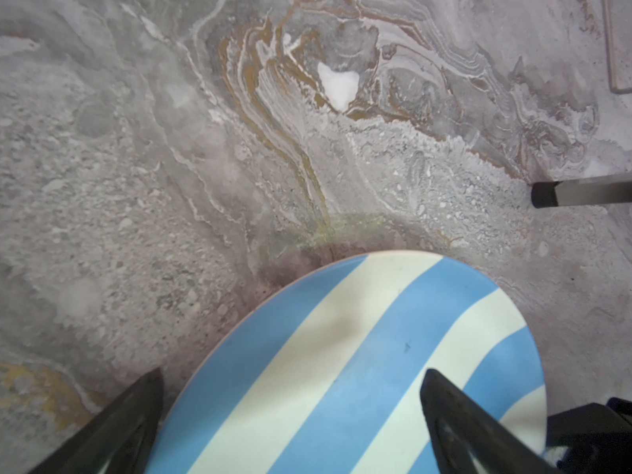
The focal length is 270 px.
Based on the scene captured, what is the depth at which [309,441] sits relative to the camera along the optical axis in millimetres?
114

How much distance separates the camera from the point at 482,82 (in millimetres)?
161

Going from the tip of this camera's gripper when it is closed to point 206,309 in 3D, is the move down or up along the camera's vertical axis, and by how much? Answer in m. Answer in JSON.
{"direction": "up", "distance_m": 0.023}

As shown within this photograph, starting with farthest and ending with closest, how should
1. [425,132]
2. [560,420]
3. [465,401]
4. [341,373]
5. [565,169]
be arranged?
[565,169] → [560,420] → [425,132] → [341,373] → [465,401]

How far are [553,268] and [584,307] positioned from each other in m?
0.053

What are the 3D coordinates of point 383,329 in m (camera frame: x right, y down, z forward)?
(0.030, 0.039, 0.126)

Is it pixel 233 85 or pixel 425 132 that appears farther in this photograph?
pixel 425 132

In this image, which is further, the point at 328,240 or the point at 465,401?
the point at 328,240

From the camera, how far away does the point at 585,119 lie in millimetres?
210

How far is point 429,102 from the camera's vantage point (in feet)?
0.473

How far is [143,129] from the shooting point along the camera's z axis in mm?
87

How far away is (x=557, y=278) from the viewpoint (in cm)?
20.6

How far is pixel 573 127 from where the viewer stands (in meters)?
0.204

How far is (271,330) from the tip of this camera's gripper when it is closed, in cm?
1.9

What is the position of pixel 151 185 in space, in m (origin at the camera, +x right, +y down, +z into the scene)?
(-0.059, -0.017, 0.089)

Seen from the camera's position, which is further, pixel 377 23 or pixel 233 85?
pixel 377 23

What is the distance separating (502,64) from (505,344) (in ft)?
0.495

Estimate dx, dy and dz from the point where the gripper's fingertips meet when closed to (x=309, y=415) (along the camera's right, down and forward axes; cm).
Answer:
(0.6, 2.0, 1.8)

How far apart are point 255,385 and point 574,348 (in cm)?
25.2

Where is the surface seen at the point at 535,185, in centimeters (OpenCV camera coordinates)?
(14.2, -3.2, 18.7)

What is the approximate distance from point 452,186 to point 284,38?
0.111m

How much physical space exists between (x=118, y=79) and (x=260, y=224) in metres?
0.067

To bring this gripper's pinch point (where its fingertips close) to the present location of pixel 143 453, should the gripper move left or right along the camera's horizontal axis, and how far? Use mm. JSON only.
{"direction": "left", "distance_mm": 43}

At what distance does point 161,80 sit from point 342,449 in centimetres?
15.8

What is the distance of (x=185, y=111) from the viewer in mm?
93

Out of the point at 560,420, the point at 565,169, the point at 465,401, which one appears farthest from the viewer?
the point at 565,169

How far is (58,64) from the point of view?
76mm
